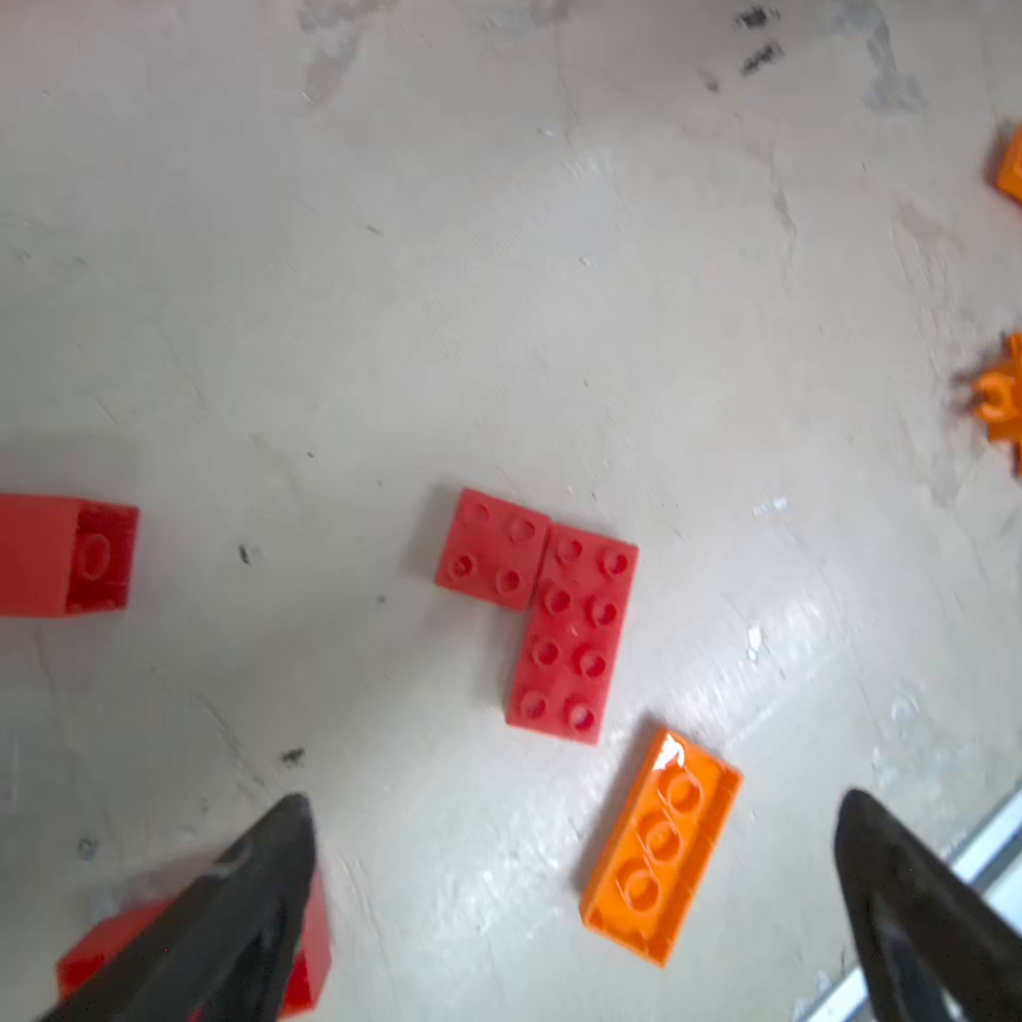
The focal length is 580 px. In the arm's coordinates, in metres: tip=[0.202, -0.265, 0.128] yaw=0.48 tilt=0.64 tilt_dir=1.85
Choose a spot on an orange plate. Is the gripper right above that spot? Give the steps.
Orange plate: at (643, 885)
Spot straight below the gripper: (522, 701)
Gap right in the image ≈ 0.044 m
Gap up in the image ≈ -0.061 m
Image right, in the arm's axes = (cos(yaw), sin(yaw)) = (cos(0.48), sin(0.48)) = (0.887, 0.462)
Image up, in the arm's axes = (-sin(yaw), cos(yaw)) = (-0.462, 0.887)
Move = gap right × image right + gap up × image up = 0.044 × (0.887, 0.462) + (-0.061) × (-0.462, 0.887) = (0.067, -0.034) m
New position = tip + move = (0.202, -0.265) + (0.067, -0.034) = (0.269, -0.299) m
Distance to move = √(0.067² + (-0.034)²) = 0.075 m
Lined up (within 0.02 m)? 0.075 ≥ 0.02, so no
